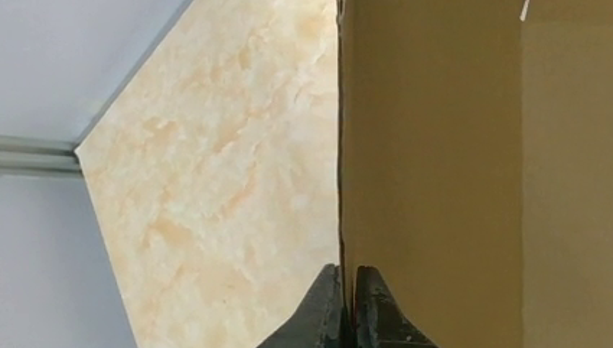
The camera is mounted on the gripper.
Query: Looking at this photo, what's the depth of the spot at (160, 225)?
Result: 590 mm
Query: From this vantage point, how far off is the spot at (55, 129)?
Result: 701 mm
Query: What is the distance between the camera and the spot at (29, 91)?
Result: 637 mm
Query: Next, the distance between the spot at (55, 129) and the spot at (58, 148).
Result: 28 mm
